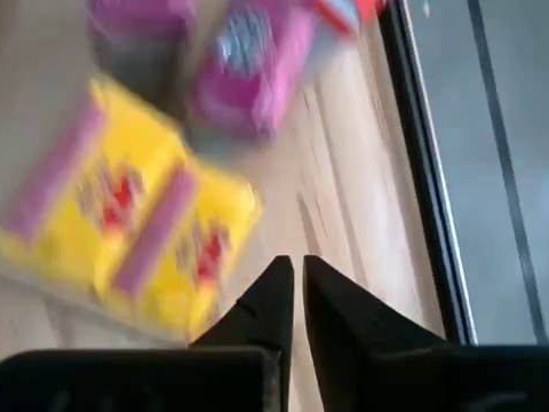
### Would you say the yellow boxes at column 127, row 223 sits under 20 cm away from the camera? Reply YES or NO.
YES

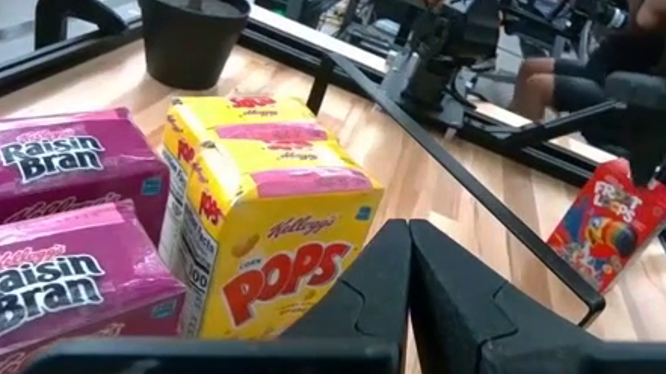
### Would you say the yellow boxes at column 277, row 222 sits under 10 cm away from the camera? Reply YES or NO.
NO

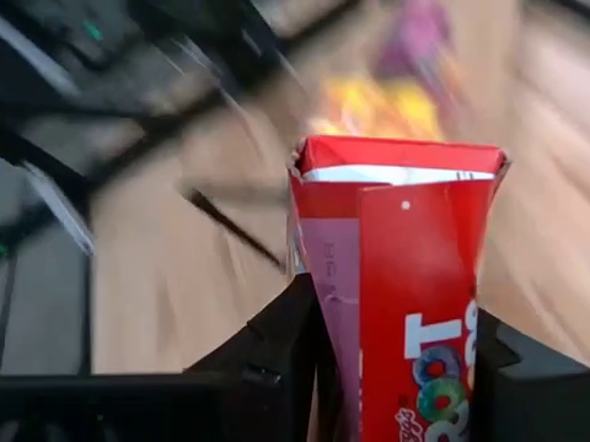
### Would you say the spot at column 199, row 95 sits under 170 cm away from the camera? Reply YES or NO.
YES

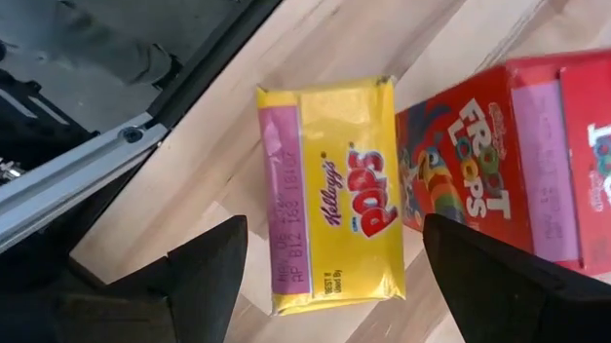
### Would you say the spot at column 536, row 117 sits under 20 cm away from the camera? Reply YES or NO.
YES

